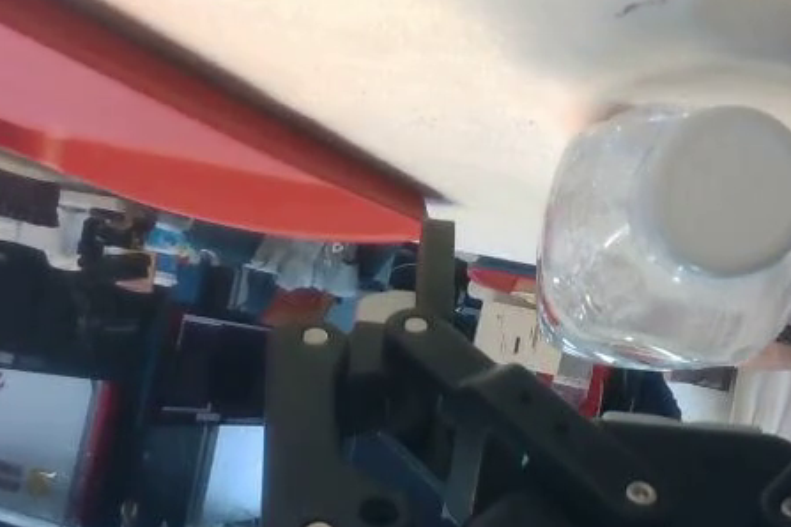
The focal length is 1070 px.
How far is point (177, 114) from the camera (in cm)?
32.5
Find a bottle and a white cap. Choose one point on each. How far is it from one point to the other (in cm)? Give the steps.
Bottle: at (678, 209), depth ≈ 20.0 cm
White cap: at (726, 197), depth ≈ 19.7 cm
Gap across the image ≈ 0.9 cm
Depth gap = 20.0 − 19.7 = 0.3 cm
Distance = √(gap across the image² + depth gap²) = √(0.9² + 0.3²) = 0.9 cm
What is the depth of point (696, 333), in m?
0.246
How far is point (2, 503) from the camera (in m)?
5.029
